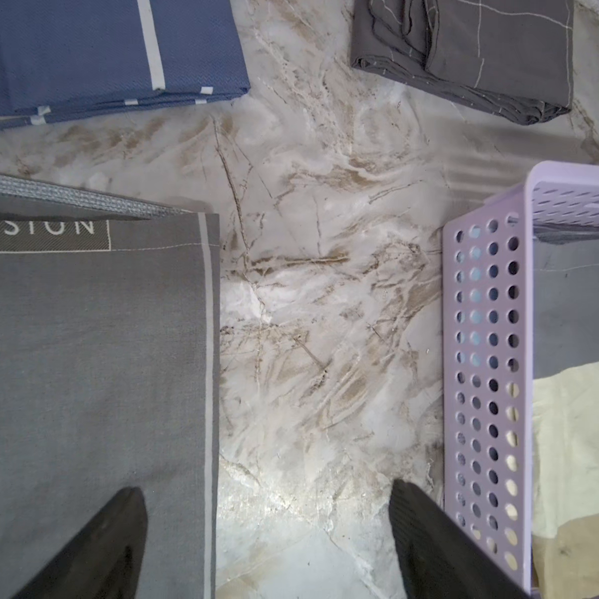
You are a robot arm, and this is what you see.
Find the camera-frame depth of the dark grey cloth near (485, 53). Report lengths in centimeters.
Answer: approximately 27.3 cm
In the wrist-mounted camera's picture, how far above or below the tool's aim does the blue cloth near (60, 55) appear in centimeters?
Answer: up 12.4 cm
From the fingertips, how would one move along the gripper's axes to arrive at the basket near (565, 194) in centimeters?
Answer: right 19.2 cm, up 5.0 cm and forward 16.2 cm
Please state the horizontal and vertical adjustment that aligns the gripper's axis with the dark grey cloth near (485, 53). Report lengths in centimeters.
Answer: right 17.6 cm and up 13.6 cm
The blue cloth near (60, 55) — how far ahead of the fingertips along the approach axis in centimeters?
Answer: approximately 19.0 cm
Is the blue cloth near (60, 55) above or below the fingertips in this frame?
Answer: above
